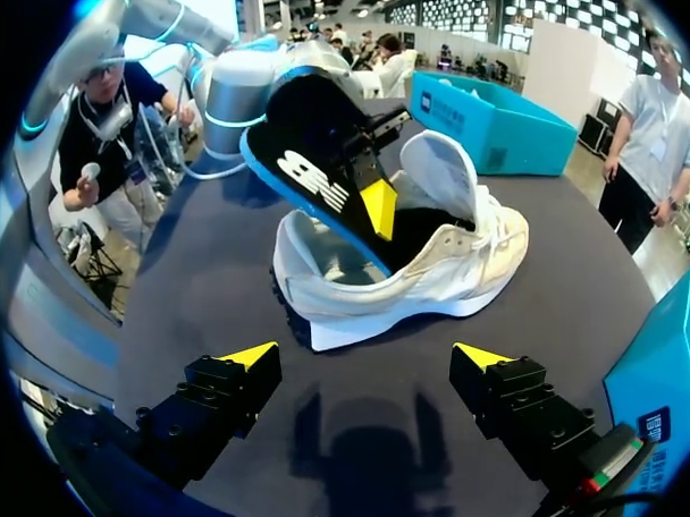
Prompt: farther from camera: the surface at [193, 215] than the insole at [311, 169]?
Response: Yes

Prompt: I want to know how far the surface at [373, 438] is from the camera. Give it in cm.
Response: 16.1 cm

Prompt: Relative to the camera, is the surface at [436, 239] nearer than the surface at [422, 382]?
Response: Yes

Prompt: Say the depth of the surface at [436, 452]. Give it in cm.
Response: 14.4 cm

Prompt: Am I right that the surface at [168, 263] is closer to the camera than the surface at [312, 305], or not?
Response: No

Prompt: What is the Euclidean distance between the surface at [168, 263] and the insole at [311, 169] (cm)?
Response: 32.3 cm

